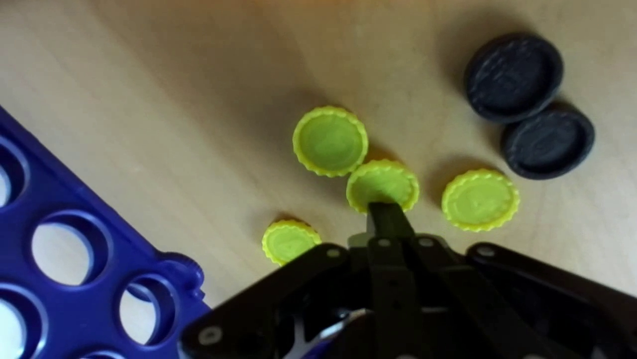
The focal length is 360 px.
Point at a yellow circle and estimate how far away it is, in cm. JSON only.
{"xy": [330, 142], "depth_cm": 15.3}
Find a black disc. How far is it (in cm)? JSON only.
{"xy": [514, 71], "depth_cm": 12.8}
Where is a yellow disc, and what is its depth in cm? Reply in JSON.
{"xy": [480, 196], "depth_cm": 15.9}
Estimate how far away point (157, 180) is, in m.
0.185
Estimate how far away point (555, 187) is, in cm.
15.6
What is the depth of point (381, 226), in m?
0.143
